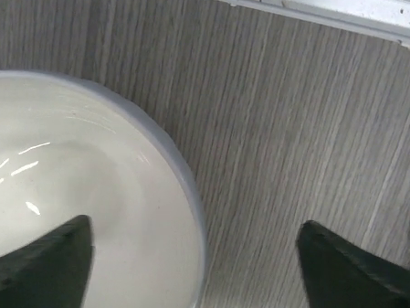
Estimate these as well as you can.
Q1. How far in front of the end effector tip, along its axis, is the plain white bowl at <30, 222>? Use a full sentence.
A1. The remaining forward travel before the fingers are even with the plain white bowl at <30, 222> is 2.0 centimetres.

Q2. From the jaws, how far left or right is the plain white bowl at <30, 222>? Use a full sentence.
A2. I need to move sideways to line up with the plain white bowl at <30, 222>, and the move is 7.6 centimetres left.

